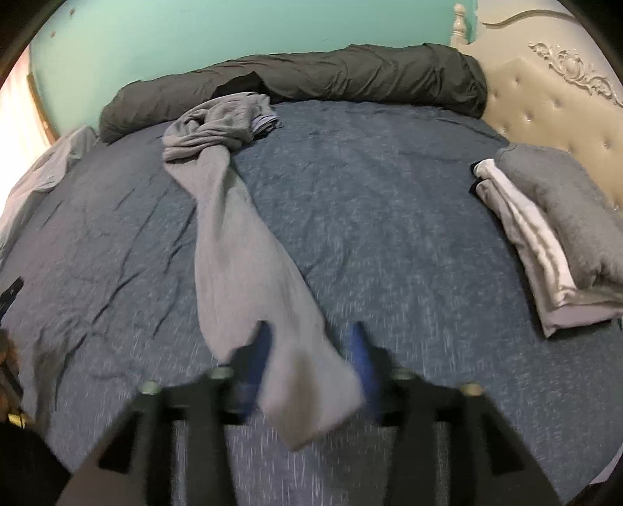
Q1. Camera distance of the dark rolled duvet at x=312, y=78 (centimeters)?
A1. 64.9 centimeters

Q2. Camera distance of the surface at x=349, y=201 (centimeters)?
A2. 37.9 centimeters

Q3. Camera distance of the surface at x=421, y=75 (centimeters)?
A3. 56.9 centimeters

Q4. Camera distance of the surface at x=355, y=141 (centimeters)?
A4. 50.7 centimeters

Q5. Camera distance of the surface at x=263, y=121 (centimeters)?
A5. 55.2 centimeters

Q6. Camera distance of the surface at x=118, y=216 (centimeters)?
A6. 40.3 centimeters

